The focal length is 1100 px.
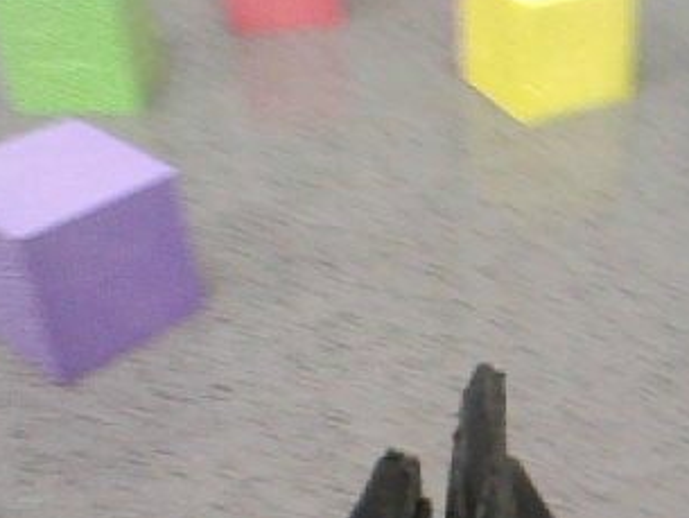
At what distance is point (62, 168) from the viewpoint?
392 mm

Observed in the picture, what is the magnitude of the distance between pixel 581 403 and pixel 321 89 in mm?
271

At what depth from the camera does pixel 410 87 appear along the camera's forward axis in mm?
573

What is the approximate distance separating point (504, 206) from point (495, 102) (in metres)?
0.10

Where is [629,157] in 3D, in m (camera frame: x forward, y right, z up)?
(0.495, 0.129, 0.046)

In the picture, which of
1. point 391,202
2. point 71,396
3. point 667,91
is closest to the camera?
point 71,396

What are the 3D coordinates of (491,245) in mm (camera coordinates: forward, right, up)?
(443, 59, 6)

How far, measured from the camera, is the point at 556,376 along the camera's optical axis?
37.2 centimetres

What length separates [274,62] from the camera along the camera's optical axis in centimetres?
60.6

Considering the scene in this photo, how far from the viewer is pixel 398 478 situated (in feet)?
0.36

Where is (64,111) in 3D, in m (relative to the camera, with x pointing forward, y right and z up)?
(0.563, -0.136, 0.072)

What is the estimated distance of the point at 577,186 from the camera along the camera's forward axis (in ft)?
1.57

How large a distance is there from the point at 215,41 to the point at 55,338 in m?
0.30

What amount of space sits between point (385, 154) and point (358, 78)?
0.282 ft

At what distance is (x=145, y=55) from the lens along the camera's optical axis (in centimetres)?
57.7

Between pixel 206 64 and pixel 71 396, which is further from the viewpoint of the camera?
pixel 206 64

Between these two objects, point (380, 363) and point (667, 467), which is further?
point (380, 363)

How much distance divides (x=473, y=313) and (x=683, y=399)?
0.279ft

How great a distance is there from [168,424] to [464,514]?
270 mm

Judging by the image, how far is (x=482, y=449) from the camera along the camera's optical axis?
112mm

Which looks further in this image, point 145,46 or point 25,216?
point 145,46

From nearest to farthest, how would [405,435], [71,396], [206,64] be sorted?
[405,435] < [71,396] < [206,64]

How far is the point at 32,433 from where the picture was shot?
1.214 feet
